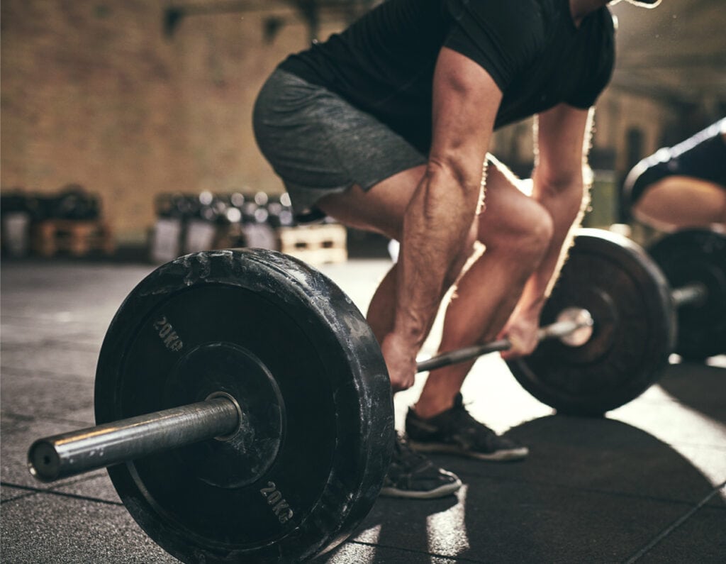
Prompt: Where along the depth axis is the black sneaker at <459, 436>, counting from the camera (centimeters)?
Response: 259.3 cm.

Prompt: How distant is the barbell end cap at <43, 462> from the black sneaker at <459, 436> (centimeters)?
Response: 110.1 cm.

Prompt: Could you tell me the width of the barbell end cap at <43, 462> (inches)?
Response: 2.2 in.

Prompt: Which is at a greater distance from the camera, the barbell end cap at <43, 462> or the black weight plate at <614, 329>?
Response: The black weight plate.

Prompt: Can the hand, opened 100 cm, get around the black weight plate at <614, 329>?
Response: Yes.

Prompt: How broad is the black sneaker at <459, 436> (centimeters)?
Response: 11.8 cm.

